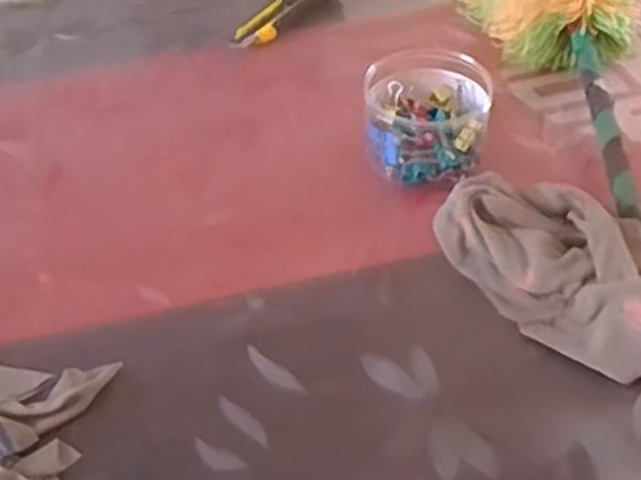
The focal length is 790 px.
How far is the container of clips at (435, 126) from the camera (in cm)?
64.4
